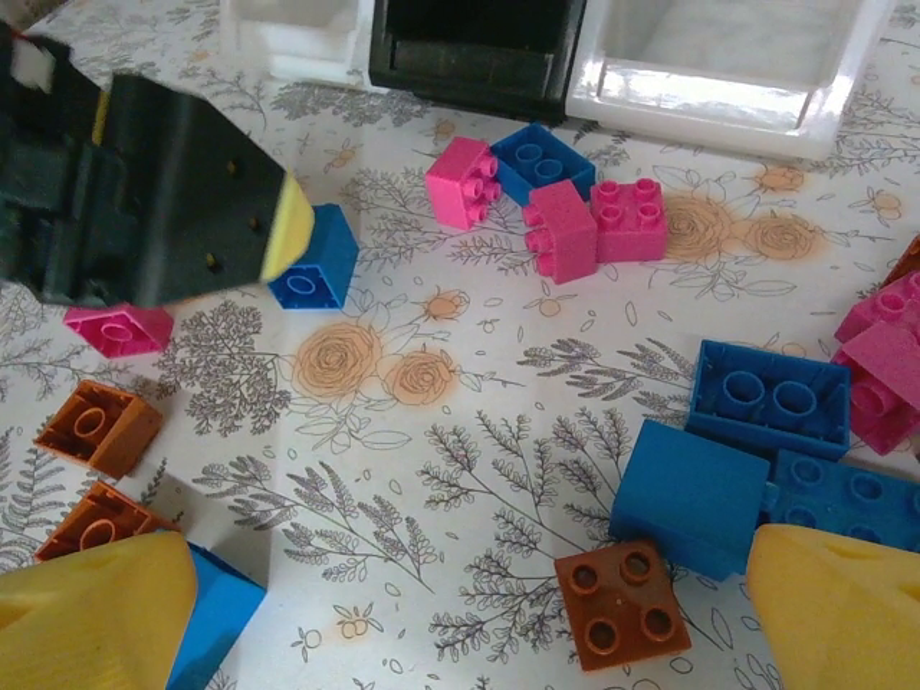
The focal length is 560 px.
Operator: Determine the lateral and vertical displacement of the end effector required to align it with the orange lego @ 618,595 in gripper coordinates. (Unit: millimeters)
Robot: It's 45 mm to the right and 64 mm down in the gripper's frame.
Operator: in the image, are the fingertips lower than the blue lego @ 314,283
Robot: Yes.
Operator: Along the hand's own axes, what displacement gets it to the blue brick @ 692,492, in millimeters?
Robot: The TCP reaches the blue brick @ 692,492 after a tool-frame translation of 67 mm to the right, 38 mm down and 62 mm forward.
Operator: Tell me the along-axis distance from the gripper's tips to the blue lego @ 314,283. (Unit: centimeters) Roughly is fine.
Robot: 18 cm ahead.
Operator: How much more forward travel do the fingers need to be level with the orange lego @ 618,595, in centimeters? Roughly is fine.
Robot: 5 cm ahead.
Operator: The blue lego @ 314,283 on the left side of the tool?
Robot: yes
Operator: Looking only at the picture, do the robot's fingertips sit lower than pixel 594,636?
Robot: No.
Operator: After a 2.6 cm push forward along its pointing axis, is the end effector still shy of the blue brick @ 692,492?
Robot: yes
